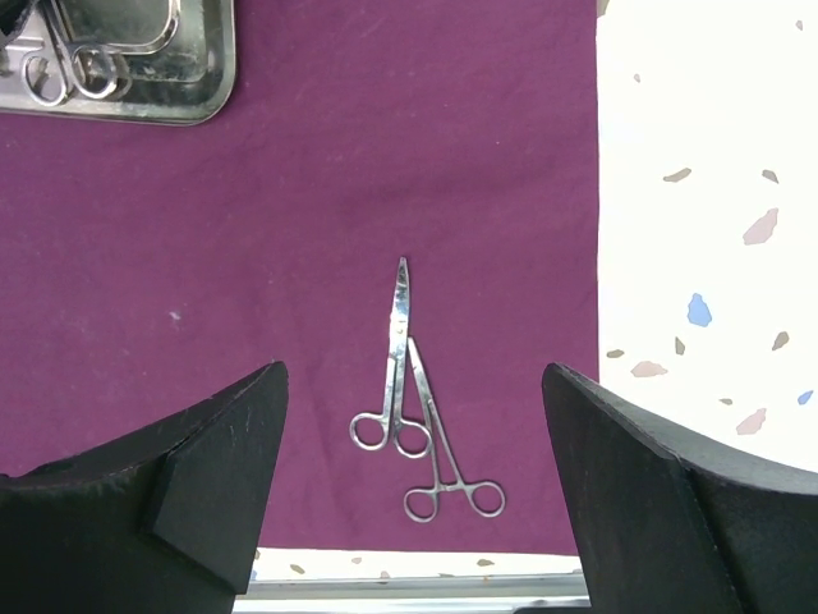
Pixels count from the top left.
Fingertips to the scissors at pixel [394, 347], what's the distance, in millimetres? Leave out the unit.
166
